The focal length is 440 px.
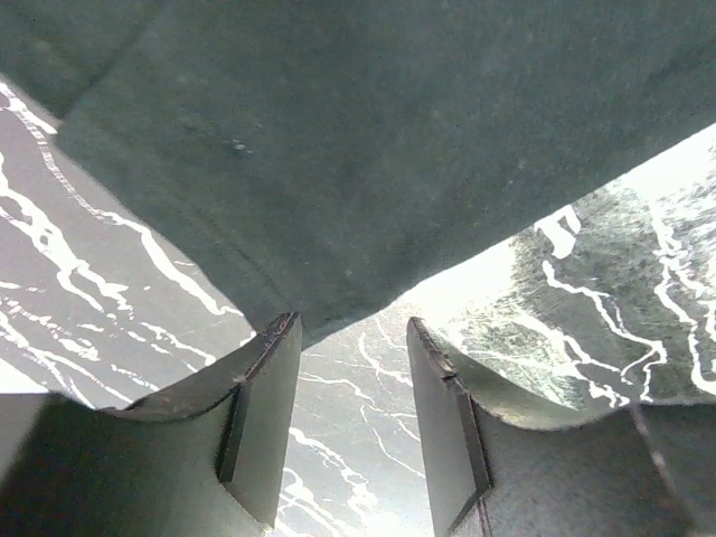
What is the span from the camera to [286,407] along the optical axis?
0.129 m

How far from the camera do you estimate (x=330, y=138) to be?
0.488ft

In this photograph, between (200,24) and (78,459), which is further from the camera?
(200,24)

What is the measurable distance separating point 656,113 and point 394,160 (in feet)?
0.264

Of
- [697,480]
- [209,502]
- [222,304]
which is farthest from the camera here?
[222,304]

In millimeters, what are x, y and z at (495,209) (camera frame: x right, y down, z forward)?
(48, -22, 155)

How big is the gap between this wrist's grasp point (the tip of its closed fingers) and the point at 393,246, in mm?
39

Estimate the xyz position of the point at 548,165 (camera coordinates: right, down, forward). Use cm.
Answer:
(6.2, -3.5, 14.3)

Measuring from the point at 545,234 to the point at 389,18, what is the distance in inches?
3.52

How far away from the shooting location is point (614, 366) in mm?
187

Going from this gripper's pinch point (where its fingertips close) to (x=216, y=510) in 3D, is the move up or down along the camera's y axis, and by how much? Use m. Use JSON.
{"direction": "down", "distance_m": 0.020}

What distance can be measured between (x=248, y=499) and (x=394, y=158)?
11.1 cm

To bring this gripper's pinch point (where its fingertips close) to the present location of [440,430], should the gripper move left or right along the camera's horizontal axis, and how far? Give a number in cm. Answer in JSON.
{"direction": "right", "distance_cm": 2.0}

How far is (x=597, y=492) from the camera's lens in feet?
0.134

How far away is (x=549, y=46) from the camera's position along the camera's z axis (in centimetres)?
12.4

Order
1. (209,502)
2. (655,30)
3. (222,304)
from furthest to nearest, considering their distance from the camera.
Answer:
(222,304) > (655,30) > (209,502)

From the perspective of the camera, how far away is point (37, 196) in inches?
7.13

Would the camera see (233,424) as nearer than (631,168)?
Yes

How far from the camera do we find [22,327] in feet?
0.757

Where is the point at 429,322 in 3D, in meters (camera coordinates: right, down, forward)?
(0.030, 0.022, 0.188)

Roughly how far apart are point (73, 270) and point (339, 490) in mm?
200

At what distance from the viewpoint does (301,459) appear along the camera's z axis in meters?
0.263

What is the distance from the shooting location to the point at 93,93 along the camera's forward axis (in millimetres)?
152

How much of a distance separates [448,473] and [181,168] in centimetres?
13.9

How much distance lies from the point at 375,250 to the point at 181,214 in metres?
0.079

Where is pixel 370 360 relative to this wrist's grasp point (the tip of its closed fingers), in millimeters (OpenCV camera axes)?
(7, 22, 57)
